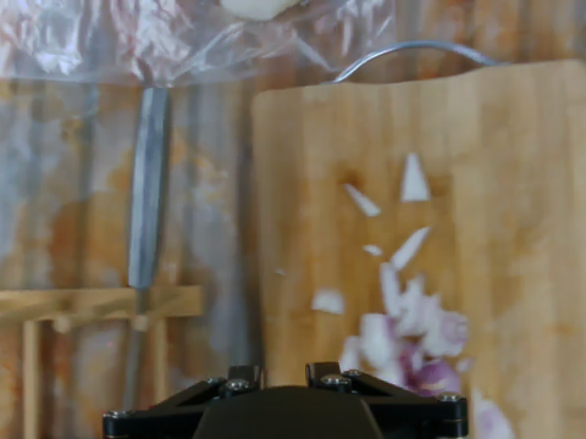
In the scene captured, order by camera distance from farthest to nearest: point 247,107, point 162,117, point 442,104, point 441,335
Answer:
point 247,107 > point 442,104 > point 441,335 > point 162,117

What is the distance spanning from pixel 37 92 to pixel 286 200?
0.693ft

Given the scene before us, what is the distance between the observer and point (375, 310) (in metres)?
0.385

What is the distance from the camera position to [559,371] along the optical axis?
0.377 m

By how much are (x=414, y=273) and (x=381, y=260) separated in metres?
0.024

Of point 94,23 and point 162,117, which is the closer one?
point 162,117

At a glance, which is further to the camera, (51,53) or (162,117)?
(51,53)

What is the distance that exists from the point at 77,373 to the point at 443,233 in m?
0.289

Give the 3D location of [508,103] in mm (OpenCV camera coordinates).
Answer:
(150, -81, 386)

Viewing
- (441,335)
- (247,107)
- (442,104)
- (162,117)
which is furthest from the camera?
(247,107)

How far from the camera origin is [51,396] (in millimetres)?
414

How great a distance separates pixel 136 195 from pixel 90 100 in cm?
14.1

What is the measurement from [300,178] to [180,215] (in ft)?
0.318

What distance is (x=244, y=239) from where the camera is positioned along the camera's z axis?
16.20 inches

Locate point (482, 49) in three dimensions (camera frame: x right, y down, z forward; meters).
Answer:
(0.138, -0.124, 0.406)

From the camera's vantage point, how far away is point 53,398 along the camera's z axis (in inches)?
16.31

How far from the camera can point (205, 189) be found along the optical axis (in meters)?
0.415

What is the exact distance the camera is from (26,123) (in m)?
0.425

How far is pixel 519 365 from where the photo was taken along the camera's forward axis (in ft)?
1.242

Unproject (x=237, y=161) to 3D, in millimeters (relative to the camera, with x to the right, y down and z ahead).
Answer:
(-42, -44, 414)

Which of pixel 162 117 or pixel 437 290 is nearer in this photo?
pixel 162 117

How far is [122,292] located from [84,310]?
0.030m

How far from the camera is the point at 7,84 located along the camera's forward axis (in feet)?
1.400
